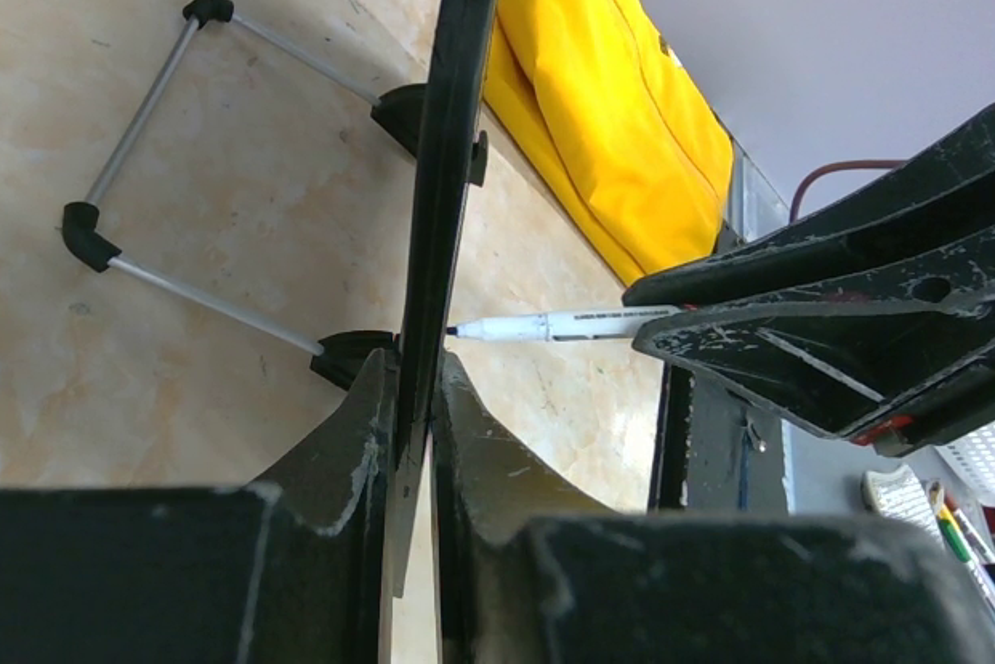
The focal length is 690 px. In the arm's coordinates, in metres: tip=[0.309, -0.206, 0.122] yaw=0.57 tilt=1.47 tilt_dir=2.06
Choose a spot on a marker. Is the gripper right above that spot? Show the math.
Marker: at (608, 323)
Where the gripper would land: (207, 492)
Error right in the picture ≈ 0.085 m
Error up in the picture ≈ 0.043 m
Picture right, in the arm's axes = (cos(yaw), sin(yaw)) = (cos(0.57), sin(0.57)) = (0.842, 0.540)
Picture up, in the arm's axes = (-sin(yaw), cos(yaw)) = (-0.540, 0.842)
Move = error right * picture right + error up * picture up = 0.085 * (0.842, 0.540) + 0.043 * (-0.540, 0.842) = (0.048, 0.082) m
Goal = tip + move = (0.309, -0.206) + (0.048, 0.082) = (0.357, -0.124) m
Length of the move = sqrt(0.048^2 + 0.082^2) = 0.095 m
Lined up (within 0.02 m)? 0.095 >= 0.02, so no
